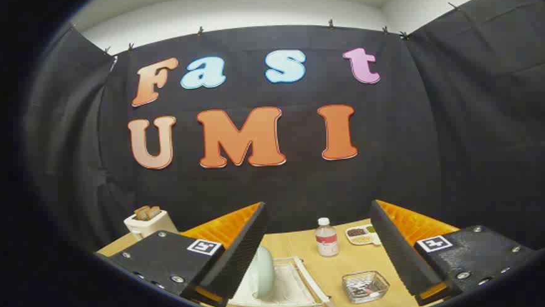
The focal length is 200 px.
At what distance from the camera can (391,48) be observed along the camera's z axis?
0.846 m

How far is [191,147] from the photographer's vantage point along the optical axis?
2.646 ft

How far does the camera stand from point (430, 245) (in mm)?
57

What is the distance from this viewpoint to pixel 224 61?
82.1 centimetres

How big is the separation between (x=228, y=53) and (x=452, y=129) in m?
1.128

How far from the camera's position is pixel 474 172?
1.798 ft

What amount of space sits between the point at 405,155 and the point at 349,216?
1.377ft

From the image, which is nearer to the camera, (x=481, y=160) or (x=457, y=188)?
(x=481, y=160)

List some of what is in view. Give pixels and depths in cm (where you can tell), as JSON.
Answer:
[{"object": "clear basket", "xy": [364, 286]}, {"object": "rack", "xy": [288, 284], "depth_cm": 45.5}, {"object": "plate", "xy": [262, 271]}, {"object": "tabletop", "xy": [344, 269], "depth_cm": 50.3}, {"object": "bottle", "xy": [327, 237], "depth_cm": 55.5}]

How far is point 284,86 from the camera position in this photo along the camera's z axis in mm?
822

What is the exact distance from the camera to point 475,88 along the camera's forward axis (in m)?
0.491

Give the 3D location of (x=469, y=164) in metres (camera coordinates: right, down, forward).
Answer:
(0.837, 0.084, 0.577)

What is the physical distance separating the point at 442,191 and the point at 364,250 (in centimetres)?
55.8

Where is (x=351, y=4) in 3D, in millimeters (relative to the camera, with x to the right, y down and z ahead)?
(563, -1362, 1117)

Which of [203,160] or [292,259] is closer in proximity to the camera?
[292,259]

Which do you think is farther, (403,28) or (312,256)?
(403,28)

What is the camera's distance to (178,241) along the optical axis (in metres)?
0.079

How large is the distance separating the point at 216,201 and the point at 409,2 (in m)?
1.983
